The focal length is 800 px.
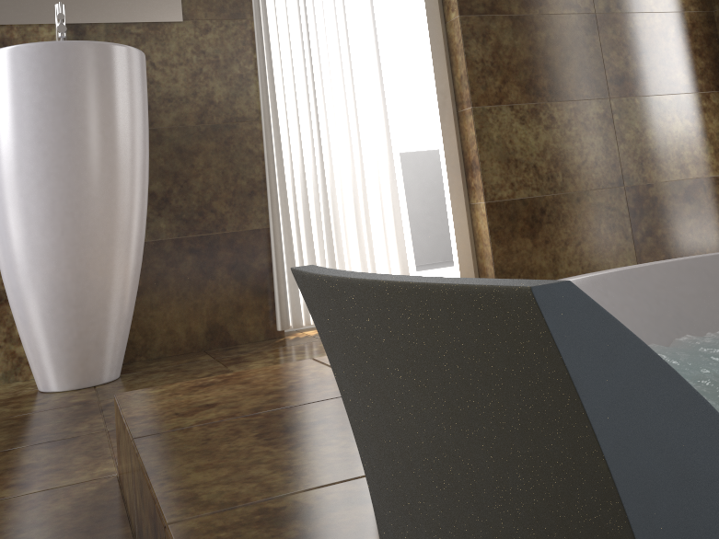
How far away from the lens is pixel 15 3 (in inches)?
93.2

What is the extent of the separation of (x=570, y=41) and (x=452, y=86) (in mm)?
527

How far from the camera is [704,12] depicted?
333cm

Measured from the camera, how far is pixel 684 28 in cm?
329

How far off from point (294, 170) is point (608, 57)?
1.43 meters

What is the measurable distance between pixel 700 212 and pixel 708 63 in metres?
0.65

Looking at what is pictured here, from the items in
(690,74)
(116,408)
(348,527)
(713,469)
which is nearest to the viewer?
(713,469)

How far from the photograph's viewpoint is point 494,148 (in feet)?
9.76

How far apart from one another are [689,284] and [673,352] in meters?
0.26

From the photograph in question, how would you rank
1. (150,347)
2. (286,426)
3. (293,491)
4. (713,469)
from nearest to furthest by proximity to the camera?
1. (713,469)
2. (293,491)
3. (286,426)
4. (150,347)

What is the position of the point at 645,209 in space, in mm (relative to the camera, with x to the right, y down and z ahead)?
(1145, -240, 3216)

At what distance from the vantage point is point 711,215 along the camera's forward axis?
3.33 meters

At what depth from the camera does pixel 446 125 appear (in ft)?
9.89

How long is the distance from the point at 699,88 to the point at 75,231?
2.59 m

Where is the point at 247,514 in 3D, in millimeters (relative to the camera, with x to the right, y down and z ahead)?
(-96, 202, 746)

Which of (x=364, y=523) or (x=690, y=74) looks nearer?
(x=364, y=523)

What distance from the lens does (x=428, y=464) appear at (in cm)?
45

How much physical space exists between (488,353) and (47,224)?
192 cm

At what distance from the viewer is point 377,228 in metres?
2.81

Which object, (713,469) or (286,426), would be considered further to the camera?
(286,426)

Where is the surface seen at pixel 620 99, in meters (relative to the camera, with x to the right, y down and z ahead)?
(1.07, -0.68, 3.18)

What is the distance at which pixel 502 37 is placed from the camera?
298 centimetres

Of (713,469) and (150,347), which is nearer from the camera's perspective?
(713,469)
